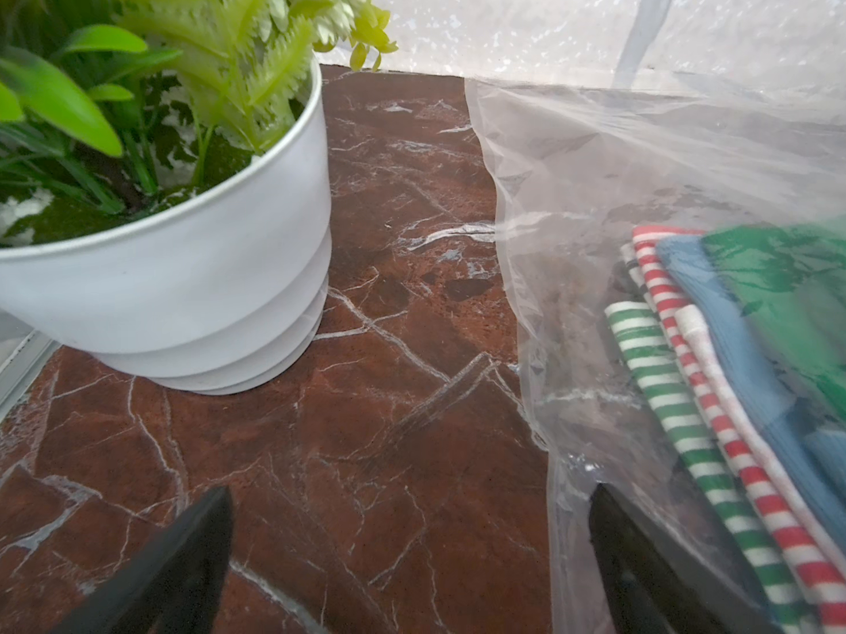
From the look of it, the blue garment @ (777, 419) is 0.141 meters from the camera.
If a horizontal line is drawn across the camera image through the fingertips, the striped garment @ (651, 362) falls above it.
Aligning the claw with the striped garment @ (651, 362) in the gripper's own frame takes 0.114 meters to the right and 0.024 meters down.
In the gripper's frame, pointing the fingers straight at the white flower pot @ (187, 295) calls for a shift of 0.064 meters to the left and 0.036 meters up.
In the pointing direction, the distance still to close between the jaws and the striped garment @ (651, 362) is 0.085 meters.
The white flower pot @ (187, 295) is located 0.081 meters from the end effector's fingertips.
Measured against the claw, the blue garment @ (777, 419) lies right.
